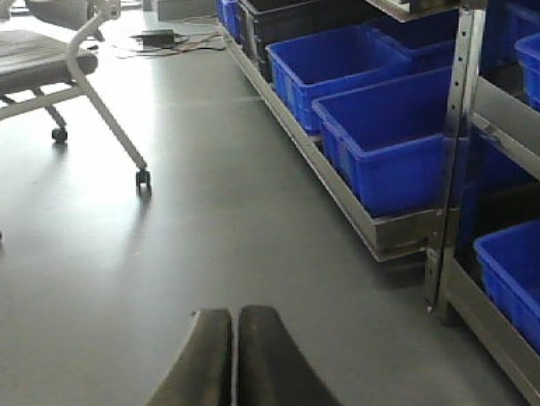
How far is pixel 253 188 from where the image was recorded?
2147mm

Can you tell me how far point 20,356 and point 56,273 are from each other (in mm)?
312

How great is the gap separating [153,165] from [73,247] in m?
0.540

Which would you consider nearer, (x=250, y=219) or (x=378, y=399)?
(x=378, y=399)

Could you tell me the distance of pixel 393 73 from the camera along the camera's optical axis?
1.896m

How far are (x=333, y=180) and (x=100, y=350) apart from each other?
713 mm

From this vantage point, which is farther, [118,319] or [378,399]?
[118,319]

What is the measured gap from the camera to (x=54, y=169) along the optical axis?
91.74 inches

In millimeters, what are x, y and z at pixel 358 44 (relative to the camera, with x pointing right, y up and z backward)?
(286, 517, -2267)

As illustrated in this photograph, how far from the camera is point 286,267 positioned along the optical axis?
5.830ft

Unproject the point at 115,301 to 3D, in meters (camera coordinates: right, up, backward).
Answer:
(-0.375, -0.239, -1.676)

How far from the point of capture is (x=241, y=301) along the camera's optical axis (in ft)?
5.431

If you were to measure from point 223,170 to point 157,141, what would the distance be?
38.3 centimetres

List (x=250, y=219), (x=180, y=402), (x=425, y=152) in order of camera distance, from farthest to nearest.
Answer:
(x=250, y=219) → (x=425, y=152) → (x=180, y=402)

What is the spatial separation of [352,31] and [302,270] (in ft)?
2.967

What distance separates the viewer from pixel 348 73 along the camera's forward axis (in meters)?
2.314

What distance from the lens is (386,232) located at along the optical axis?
156.3cm

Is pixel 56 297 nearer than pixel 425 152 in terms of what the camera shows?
No

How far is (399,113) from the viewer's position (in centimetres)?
185.5

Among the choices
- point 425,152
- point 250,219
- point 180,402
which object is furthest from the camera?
point 250,219

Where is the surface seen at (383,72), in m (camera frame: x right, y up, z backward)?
(0.306, 0.353, -1.888)

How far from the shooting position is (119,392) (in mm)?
1407

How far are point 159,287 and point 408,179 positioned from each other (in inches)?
25.87
